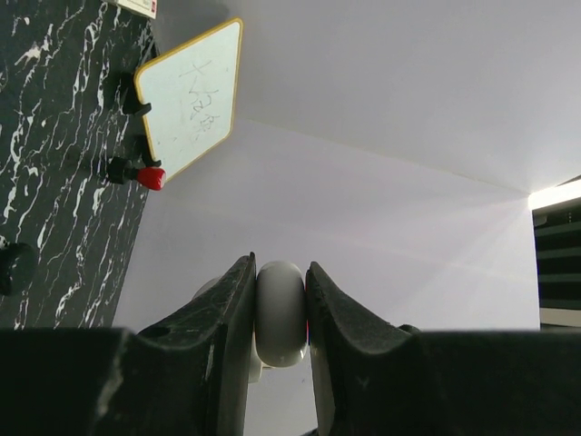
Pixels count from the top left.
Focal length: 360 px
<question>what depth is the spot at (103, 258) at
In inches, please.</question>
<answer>~22.8 in</answer>
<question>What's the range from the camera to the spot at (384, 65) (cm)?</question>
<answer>~61.2 cm</answer>
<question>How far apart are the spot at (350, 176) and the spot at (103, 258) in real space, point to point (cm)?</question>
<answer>~57.8 cm</answer>
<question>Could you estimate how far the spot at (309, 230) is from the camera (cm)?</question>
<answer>~83.5 cm</answer>
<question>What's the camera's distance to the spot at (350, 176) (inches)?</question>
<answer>~34.8 in</answer>
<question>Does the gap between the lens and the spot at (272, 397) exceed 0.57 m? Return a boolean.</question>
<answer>true</answer>
